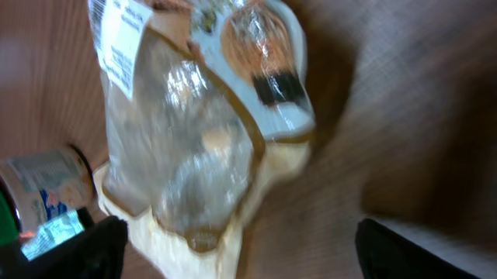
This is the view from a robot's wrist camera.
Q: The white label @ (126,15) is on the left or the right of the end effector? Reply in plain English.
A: Measured against the claw, the white label @ (126,15) lies left.
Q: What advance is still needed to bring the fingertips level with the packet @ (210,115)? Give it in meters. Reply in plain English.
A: The gripper's remaining advance to be level with the packet @ (210,115) is 0.020 m.
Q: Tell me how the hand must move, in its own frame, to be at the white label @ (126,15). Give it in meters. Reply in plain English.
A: The hand-frame displacement from the fingertips to the white label @ (126,15) is 0.047 m left, 0.074 m up and 0.037 m forward.
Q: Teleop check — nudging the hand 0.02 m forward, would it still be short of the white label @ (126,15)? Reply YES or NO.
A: YES
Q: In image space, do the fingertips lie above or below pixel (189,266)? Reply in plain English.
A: The fingertips appear above pixel (189,266) in the picture.
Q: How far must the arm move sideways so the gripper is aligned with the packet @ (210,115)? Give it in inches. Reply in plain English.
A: Measured left/right from the fingertips, the packet @ (210,115) sits 0.5 in left.
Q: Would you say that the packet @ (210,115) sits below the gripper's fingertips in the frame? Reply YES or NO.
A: NO.
